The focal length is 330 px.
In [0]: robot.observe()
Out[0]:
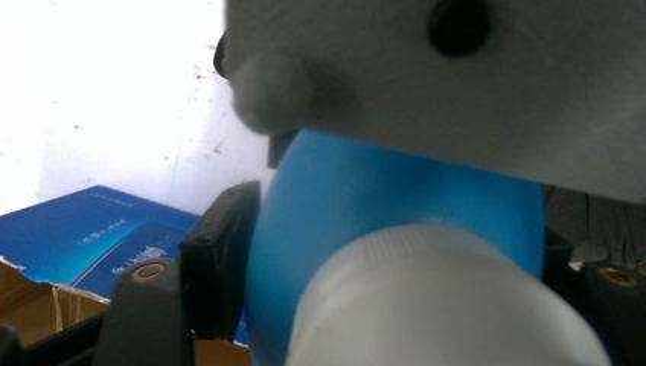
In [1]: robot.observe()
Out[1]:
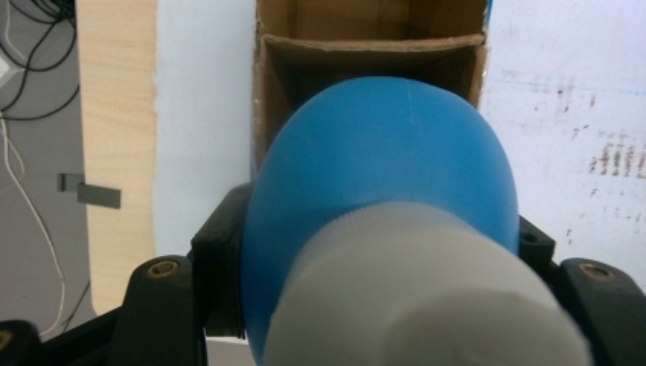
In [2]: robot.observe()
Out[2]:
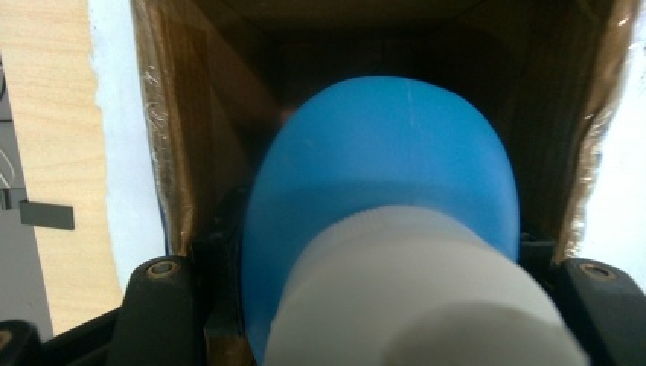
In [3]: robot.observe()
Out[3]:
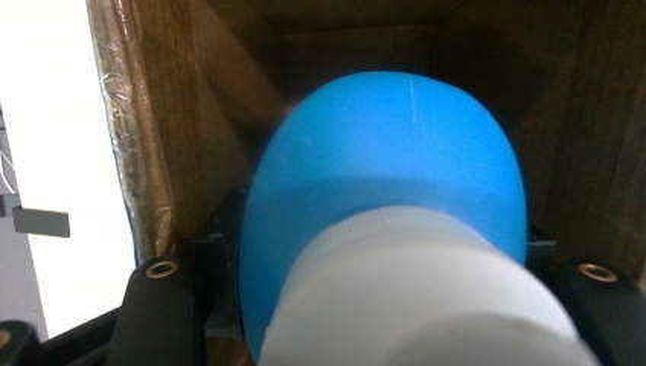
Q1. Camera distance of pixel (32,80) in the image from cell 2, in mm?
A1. Depth: 252 millimetres.

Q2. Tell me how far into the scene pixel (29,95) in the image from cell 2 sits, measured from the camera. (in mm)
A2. About 256 millimetres from the camera.

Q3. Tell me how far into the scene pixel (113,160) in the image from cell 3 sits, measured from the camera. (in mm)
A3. It's roughly 251 millimetres from the lens.

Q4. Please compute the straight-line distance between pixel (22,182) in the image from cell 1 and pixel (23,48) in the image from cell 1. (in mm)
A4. 399 millimetres

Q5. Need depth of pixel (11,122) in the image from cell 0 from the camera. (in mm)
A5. About 360 millimetres from the camera.

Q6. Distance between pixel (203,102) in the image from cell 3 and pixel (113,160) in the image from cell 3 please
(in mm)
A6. Looks like 210 millimetres.

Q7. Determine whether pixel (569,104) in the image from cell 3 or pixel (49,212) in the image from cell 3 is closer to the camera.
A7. I'd say pixel (569,104) in the image from cell 3.

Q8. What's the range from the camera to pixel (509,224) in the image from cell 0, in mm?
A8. It's roughly 83 millimetres from the lens.

